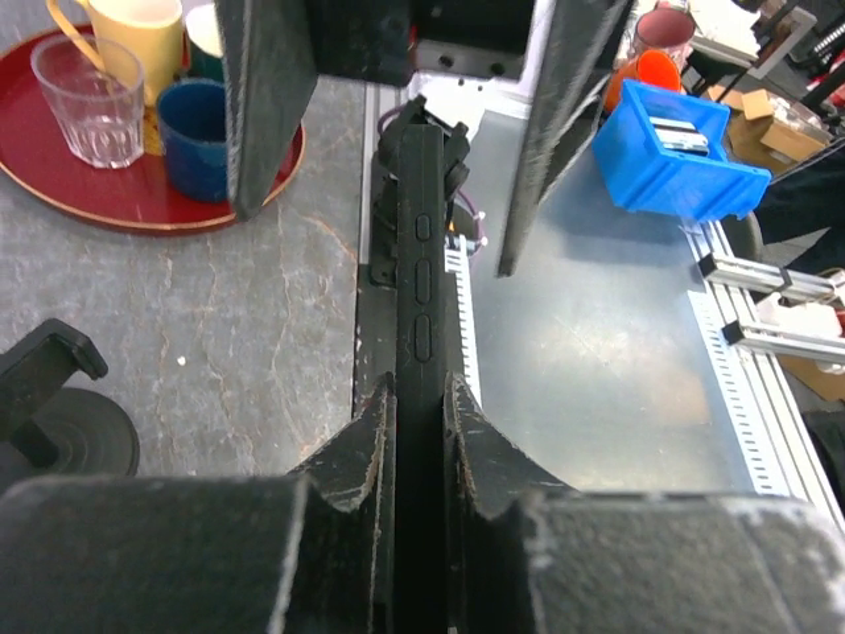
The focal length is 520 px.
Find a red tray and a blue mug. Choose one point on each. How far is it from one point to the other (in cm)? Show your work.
Red tray: pixel (134, 198), depth ≈ 50.2 cm
Blue mug: pixel (192, 106), depth ≈ 49.7 cm
Gap across the image ≈ 10.6 cm
Depth gap = 50.2 - 49.7 = 0.5 cm
Distance = √(gap across the image² + depth gap²) = √(10.6² + 0.5²) = 10.6 cm
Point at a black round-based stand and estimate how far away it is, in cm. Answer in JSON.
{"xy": [81, 435], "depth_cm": 37.5}
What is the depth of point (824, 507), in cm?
60.7
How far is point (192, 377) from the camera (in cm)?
44.0
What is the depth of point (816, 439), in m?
0.695
